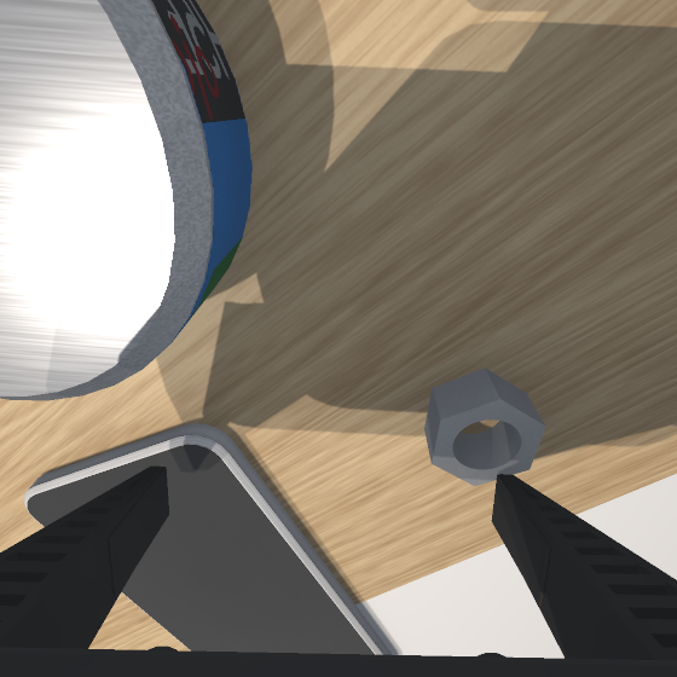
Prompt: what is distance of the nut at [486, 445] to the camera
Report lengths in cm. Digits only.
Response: 11.5

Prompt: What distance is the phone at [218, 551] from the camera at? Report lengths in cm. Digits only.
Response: 14.0

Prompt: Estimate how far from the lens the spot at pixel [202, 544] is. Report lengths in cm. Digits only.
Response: 13.8

